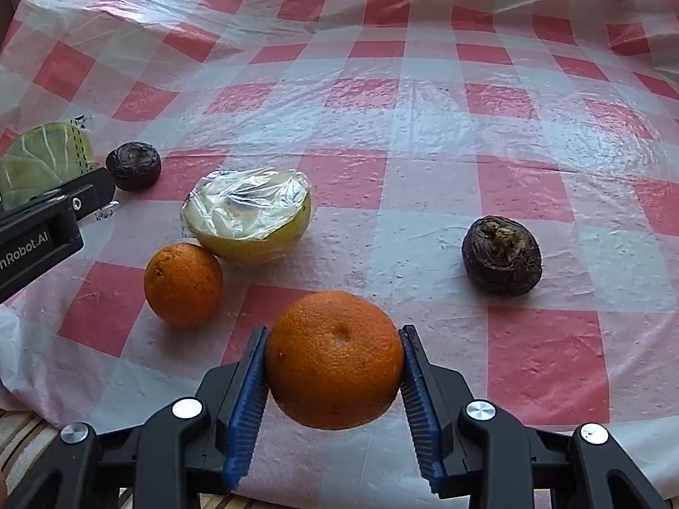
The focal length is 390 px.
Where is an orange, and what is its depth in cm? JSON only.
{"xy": [335, 359], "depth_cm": 9.4}
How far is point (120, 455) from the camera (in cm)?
6.4
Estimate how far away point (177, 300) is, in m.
0.15
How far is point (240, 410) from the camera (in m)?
0.08
